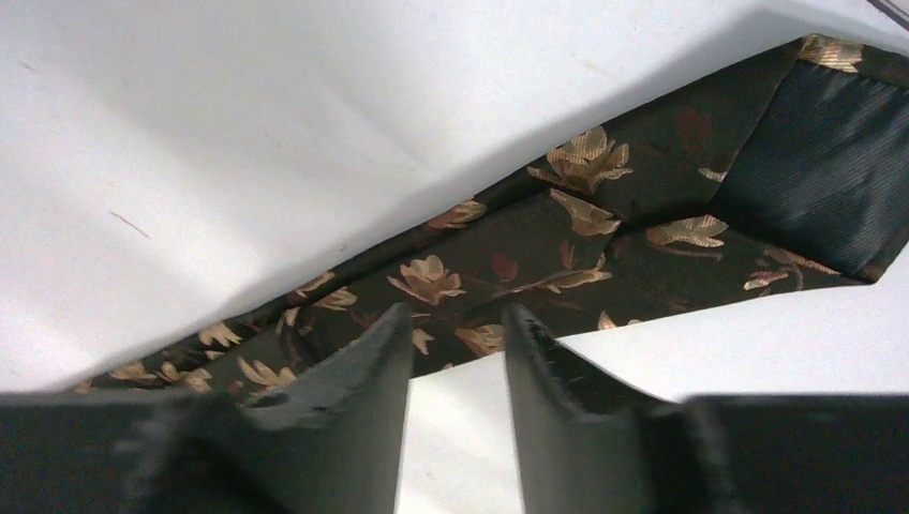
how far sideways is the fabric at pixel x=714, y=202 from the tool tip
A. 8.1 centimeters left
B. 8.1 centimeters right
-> B
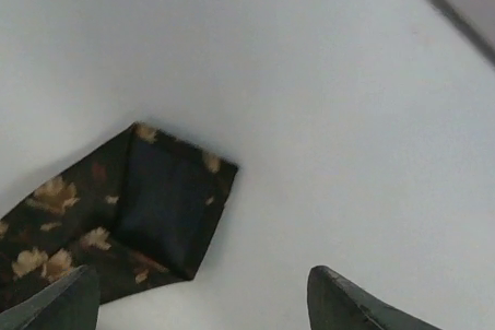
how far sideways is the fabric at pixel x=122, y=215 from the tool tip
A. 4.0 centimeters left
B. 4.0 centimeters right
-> A
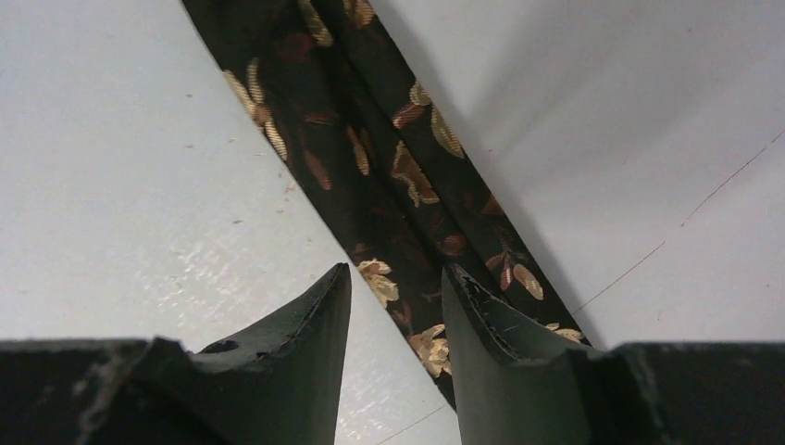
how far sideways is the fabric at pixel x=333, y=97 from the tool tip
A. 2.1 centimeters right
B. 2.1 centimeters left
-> B
